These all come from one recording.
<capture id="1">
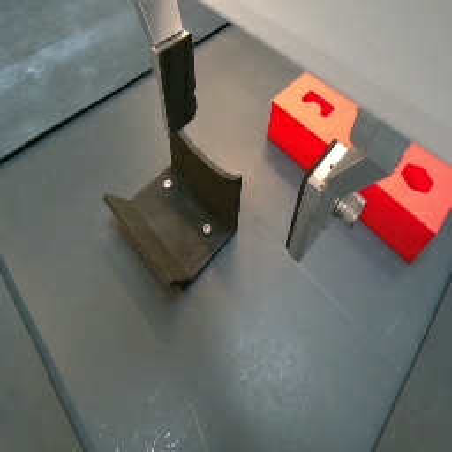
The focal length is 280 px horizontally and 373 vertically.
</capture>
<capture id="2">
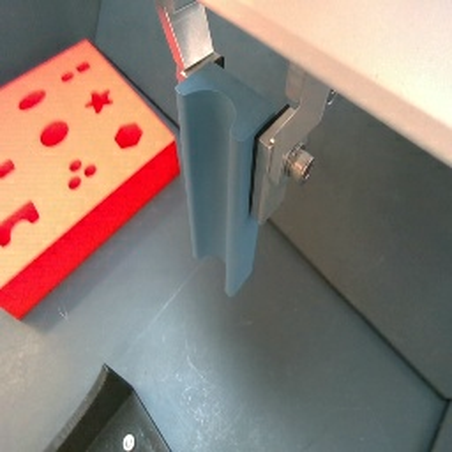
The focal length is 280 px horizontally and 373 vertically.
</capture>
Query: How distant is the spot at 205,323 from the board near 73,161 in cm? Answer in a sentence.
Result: Measured point to point, the board near 73,161 and the spot at 205,323 are 21.3 centimetres apart.
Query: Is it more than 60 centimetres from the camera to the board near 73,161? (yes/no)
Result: No
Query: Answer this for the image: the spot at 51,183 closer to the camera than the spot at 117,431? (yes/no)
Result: No
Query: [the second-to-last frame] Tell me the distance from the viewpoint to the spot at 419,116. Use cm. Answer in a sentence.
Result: Measured from the camera, the spot at 419,116 is 6.1 centimetres away.
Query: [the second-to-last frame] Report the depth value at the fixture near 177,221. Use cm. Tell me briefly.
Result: The depth of the fixture near 177,221 is 34.0 centimetres.
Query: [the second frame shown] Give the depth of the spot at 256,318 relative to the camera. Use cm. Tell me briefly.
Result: The depth of the spot at 256,318 is 29.9 centimetres.
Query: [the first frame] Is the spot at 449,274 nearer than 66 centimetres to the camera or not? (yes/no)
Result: Yes
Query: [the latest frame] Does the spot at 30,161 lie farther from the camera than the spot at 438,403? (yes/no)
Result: Yes
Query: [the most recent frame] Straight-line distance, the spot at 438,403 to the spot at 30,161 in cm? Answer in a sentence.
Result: As the crow flies, the spot at 438,403 to the spot at 30,161 is 47.9 centimetres.
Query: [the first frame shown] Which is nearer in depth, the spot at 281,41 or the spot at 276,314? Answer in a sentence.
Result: Between the spot at 281,41 and the spot at 276,314, the one more in the foreground is the spot at 281,41.
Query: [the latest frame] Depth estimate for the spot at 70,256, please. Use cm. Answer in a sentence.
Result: The range from the camera to the spot at 70,256 is 30.8 centimetres.
